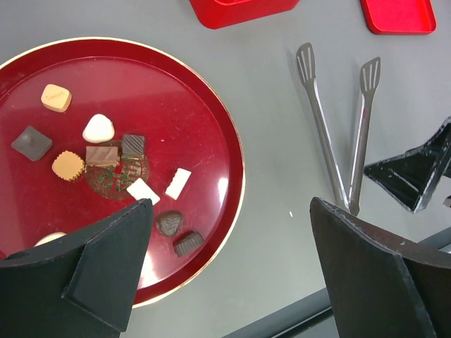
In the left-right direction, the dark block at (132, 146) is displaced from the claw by 0.113 meters to the left.
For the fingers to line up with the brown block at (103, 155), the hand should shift 0.142 meters to the left.
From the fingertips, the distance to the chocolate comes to 0.193 meters.
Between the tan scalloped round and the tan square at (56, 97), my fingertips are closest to the tan scalloped round.
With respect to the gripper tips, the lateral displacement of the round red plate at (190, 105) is 0.054 meters to the left.
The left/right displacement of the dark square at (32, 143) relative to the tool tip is 0.204 meters to the left.
